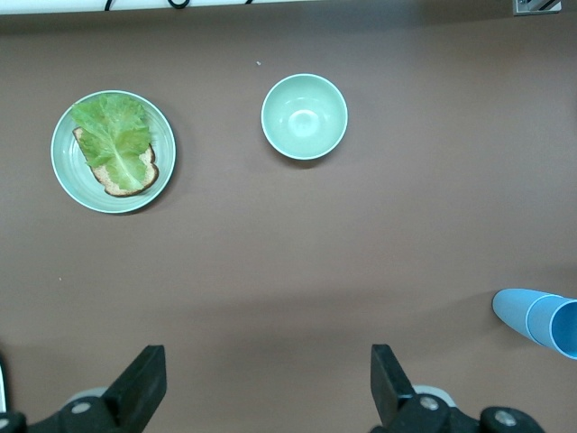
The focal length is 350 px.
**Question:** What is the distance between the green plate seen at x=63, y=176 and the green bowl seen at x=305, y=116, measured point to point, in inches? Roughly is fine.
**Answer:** Just about 16 in.

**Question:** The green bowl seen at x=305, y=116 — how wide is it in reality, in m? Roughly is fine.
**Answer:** About 0.14 m, judging by the image.

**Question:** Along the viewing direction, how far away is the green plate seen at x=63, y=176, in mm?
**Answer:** It's 563 mm away.

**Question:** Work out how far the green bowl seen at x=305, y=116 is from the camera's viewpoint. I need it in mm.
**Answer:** About 582 mm.

